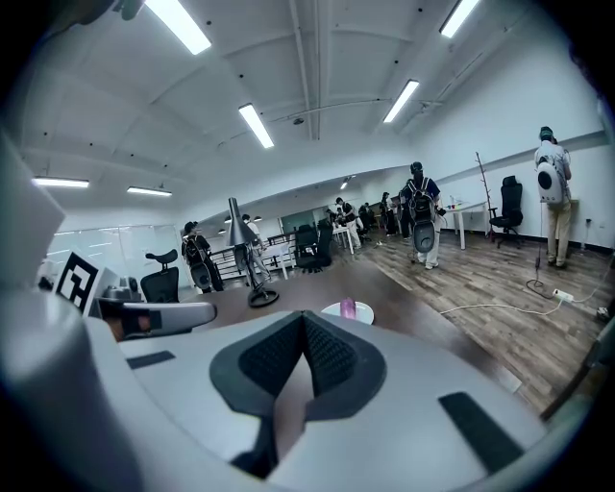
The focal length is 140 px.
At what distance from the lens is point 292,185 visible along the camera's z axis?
3.93 meters

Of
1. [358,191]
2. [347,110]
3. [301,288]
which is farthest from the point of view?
[358,191]

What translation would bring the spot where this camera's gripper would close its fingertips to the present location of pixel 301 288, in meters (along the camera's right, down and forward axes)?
(-0.015, 0.162, 0.559)

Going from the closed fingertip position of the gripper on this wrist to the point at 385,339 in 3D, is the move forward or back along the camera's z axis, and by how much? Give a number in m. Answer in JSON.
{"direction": "back", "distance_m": 0.046}

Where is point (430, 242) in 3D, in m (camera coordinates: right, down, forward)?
(1.867, -0.006, 1.802)

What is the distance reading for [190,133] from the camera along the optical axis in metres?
2.21

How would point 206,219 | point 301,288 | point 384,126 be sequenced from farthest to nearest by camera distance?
point 206,219 > point 384,126 > point 301,288

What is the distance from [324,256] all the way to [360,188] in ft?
12.52

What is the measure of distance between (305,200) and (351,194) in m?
1.75

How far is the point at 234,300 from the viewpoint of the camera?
2.246 ft

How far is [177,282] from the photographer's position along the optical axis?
54.67 inches

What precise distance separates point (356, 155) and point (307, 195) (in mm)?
2098

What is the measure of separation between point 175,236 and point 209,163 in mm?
2885

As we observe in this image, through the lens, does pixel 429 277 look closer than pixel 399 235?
Yes

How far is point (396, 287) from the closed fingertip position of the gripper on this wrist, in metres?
0.47

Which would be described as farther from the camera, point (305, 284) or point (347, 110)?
point (347, 110)

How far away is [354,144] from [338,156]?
57.6 centimetres

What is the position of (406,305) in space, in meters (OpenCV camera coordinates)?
(0.276, 0.170, 0.333)

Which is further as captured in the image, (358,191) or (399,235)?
(358,191)

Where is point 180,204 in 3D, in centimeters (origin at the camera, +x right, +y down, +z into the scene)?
(-430.6, -133.4, 399.1)

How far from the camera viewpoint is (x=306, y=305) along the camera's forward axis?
1.642 ft

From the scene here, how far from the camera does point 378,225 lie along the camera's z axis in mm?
5054

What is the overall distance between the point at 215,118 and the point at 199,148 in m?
1.15

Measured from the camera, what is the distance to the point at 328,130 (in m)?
3.34

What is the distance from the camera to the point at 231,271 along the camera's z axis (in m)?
4.44

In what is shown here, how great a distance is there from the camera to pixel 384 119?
7.551ft

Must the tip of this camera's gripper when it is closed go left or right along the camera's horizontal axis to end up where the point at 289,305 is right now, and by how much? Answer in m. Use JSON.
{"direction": "left", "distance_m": 0.055}
